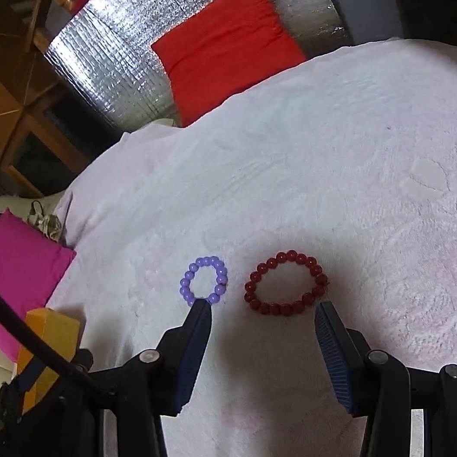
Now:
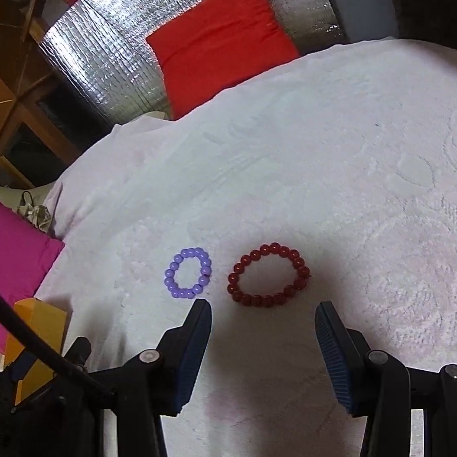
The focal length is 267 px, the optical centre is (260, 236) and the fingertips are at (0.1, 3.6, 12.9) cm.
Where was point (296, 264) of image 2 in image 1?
[313, 271]
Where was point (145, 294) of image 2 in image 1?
[160, 303]
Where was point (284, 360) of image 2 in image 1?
[303, 368]
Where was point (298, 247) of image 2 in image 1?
[315, 255]
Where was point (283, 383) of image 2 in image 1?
[303, 391]
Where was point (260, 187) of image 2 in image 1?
[274, 195]
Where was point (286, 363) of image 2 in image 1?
[305, 371]
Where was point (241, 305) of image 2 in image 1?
[259, 313]
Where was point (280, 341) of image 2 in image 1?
[299, 349]
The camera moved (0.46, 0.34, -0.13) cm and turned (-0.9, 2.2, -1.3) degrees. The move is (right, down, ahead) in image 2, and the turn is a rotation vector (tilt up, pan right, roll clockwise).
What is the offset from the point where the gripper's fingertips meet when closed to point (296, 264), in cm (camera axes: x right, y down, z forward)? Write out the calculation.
In image 1: (313, 271)
Lens distortion: small
Corrected for the turn = (313, 271) rotated by (0.9, -2.2, 1.3) degrees = (302, 268)
Disparity in x = 302 - 296 = 6 px, too small to triangulate
Estimated depth ≈ 20.6 cm
Right of the camera = (x - centre x) * depth / focal length = (296 - 260) * 20.6 / 267 = 2.8 cm
Down from the camera = (y - centre y) * depth / focal length = (264 - 236) * 20.6 / 267 = 2.2 cm
Offset = (right, down, depth) - fingertips = (2.8, 2.2, 20.6) - (0.1, 3.6, 12.9) = (2.7, -1.4, 7.7) cm
Would closing now pinch that exact spot? no
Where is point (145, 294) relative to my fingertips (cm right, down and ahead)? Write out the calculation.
In image 1: (160, 303)
Lens distortion: too large to triangulate
Estimated depth ≈ 27.0 cm
Right of the camera ≈ -12.6 cm
Down from the camera ≈ 6.4 cm
Offset = (right, down, depth) - fingertips = (-12.6, 6.4, 27.0) - (0.1, 3.6, 12.9) = (-12.7, 2.8, 14.1) cm
Would closing now pinch that exact spot? no
